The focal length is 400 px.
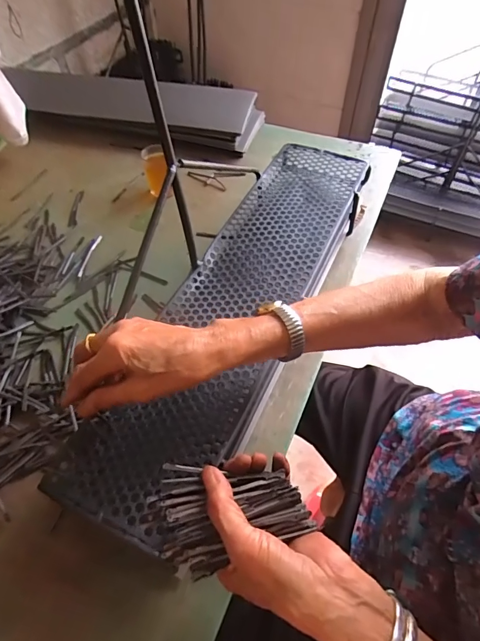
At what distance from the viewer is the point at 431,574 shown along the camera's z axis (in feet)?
1.073

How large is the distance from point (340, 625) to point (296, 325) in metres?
0.215

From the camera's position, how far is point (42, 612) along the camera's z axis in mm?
378

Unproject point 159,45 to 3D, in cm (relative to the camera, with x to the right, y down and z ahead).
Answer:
(-30.7, -104.0, 152.0)

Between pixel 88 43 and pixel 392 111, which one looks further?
pixel 392 111

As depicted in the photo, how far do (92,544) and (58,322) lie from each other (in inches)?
12.12

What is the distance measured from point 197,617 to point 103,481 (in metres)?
0.151

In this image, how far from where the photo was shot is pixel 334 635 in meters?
0.244

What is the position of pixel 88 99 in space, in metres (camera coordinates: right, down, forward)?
(-0.347, -0.504, 0.916)

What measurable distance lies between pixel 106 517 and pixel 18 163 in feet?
2.473

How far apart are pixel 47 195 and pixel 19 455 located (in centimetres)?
51.8

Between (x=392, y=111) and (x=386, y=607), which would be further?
(x=392, y=111)

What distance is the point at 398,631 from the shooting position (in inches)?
10.04

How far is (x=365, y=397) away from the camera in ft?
1.846

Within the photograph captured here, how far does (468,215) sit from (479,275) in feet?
4.400

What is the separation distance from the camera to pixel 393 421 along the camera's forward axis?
514 millimetres

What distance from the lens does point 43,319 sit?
58.4 centimetres

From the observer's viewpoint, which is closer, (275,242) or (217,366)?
(217,366)

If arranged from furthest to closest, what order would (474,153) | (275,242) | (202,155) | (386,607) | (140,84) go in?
(474,153)
(140,84)
(202,155)
(275,242)
(386,607)

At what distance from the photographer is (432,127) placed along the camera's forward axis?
1.507 meters

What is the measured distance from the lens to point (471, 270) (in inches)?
12.79

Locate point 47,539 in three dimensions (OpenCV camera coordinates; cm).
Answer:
(-19.6, 22.2, 40.8)

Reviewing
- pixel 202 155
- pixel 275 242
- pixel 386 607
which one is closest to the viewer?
pixel 386 607
